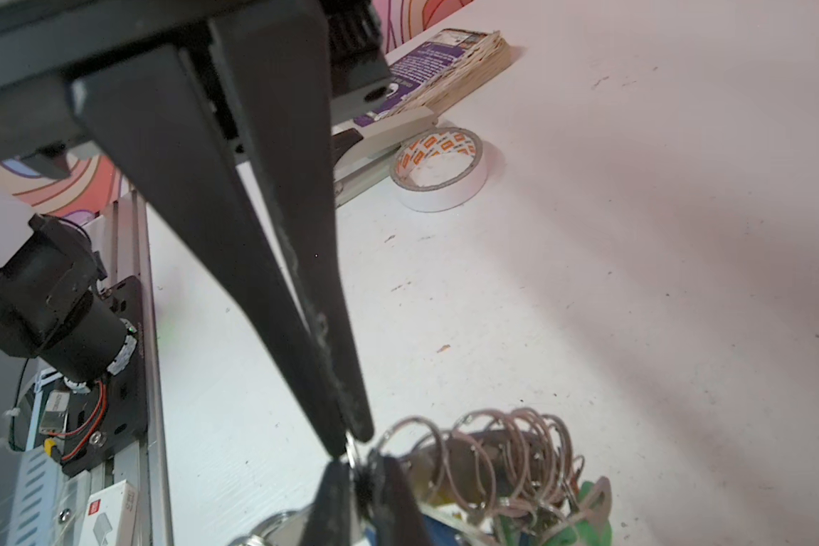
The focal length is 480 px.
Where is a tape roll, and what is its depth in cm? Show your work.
Pixel: (442, 164)
Edges: (392, 183), (483, 157)
Apparent size = √((483 − 392)² + (183 − 157)²) = 95 px
Real size ≈ 8.7 cm
Depth = focal length × real size ÷ apparent size = 480 × 8.7 ÷ 95 = 44.0 cm
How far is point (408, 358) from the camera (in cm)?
34.1
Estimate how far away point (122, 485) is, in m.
0.337
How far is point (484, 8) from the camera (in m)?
0.701
